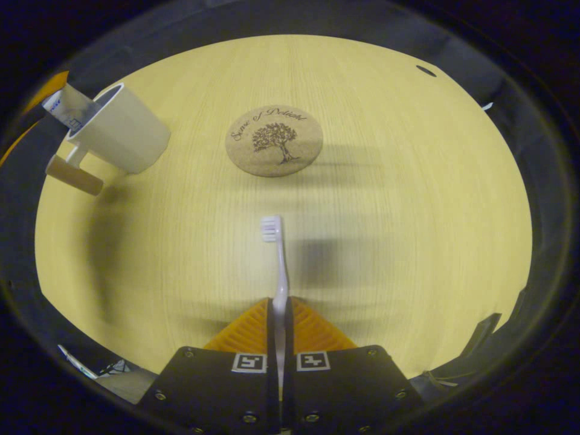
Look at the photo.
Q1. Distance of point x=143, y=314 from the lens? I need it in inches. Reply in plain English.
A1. The distance from the camera to point x=143, y=314 is 5.4 in.

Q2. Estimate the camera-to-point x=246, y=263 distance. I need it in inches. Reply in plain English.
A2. Point x=246, y=263 appears at a camera distance of 5.8 in.

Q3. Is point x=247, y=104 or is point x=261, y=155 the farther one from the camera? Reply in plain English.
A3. Given point x=247, y=104 and point x=261, y=155, the farther one from the lens is point x=247, y=104.

